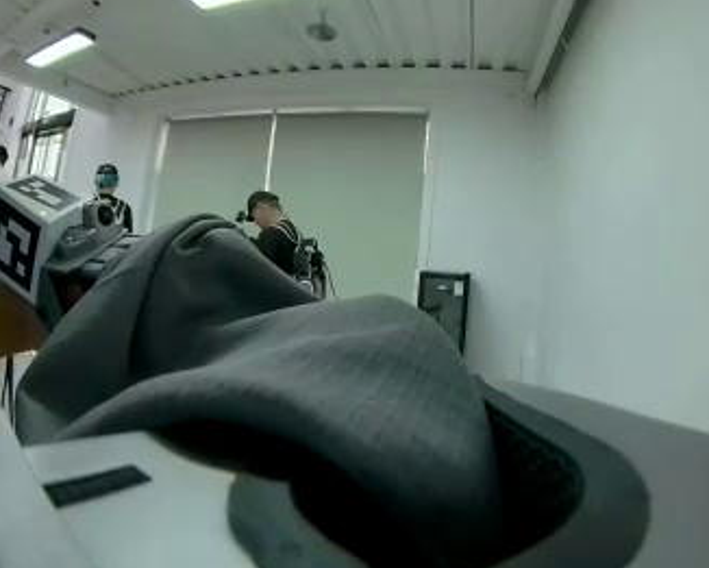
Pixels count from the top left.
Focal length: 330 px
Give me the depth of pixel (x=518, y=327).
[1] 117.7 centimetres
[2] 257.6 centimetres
[2]
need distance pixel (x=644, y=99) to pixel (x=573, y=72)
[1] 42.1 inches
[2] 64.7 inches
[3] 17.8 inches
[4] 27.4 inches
[1]
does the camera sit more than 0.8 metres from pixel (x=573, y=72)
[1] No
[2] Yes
[2]
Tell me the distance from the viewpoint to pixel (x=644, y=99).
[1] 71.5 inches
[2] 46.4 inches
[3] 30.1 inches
[3]
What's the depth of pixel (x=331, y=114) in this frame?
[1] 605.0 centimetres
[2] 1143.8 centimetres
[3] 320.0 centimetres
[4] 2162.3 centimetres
[3]
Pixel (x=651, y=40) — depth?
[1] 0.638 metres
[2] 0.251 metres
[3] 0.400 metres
[1]
